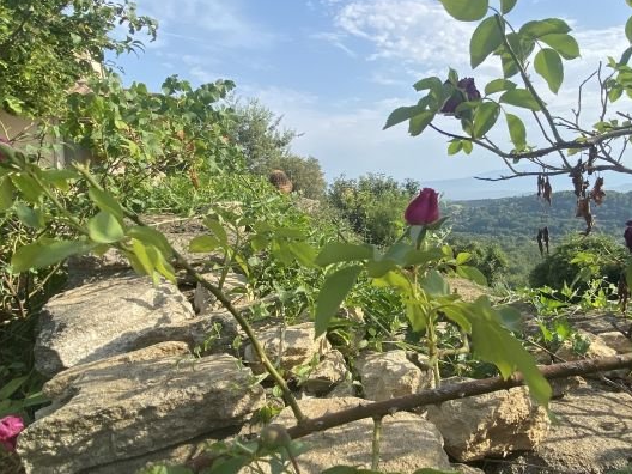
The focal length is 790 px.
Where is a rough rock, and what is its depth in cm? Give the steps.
Location: (104, 320)
Edge pixels: (35, 345), (181, 293)
Apparent size = sqrt((181 - 35)**2 + (345 - 293)**2) = 155 px
True size ~ 38.0 cm
Distance from the camera = focal length * true size / apparent size = 790 * 38.0 / 155 = 193.7 cm
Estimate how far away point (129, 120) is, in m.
2.562
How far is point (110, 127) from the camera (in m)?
2.532
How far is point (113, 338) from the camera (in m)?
1.894
